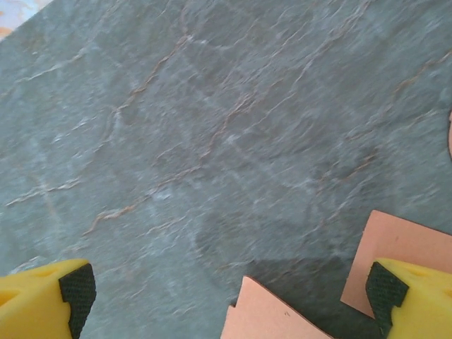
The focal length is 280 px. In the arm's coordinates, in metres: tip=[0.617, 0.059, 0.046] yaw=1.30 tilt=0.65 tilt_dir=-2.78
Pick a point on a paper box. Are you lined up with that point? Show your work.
Paper box: pixel (272, 319)
Where the gripper would land if it went straight down: (251, 255)
Offset right in the image ≈ 0.010 m
Offset up in the image ≈ -0.023 m
Image right, in the arm's axes = (cos(yaw), sin(yaw)) = (cos(1.30), sin(1.30)) = (0.267, 0.964)
Image up, in the arm's axes = (-sin(yaw), cos(yaw)) = (-0.964, 0.267)
Move = offset right · image right + offset up · image up = 0.010 · (0.267, 0.964) + (-0.023) · (-0.964, 0.267) = (0.025, 0.003) m
Target = tip + move = (0.617, 0.059) + (0.025, 0.003) = (0.642, 0.062) m
Distance to move = √(0.025² + 0.003²) = 0.025 m
Lined up (within 0.02 m)? 0.025 ≥ 0.02, so no
